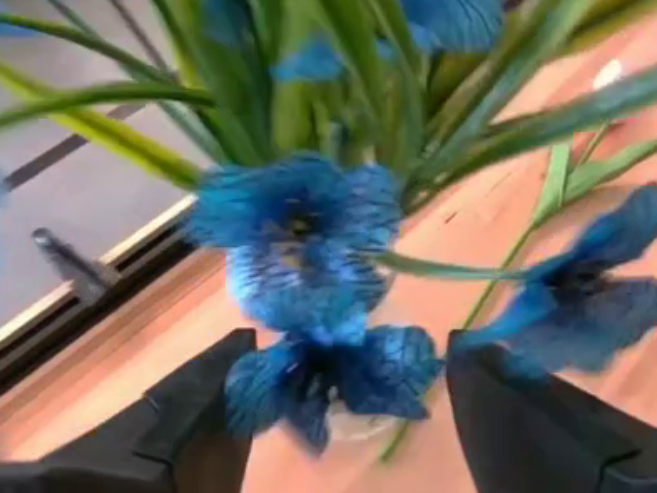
* **depth of the spot at pixel (647,353) (meters):** 0.305
* **the spot at pixel (166,226) depth from viewpoint (meters):** 0.378
* **depth at the spot at pixel (168,238) (meters):** 0.372
* **camera depth of the spot at pixel (99,321) (meters):** 0.352
* **closer one (the spot at pixel (239,363), the spot at pixel (453,208)):** spot at pixel (239,363)
* **Euclidean distance the spot at pixel (168,238) to the spot at pixel (239,363) (meters):** 0.305
* **the spot at pixel (385,470) range from camera (meters):** 0.282
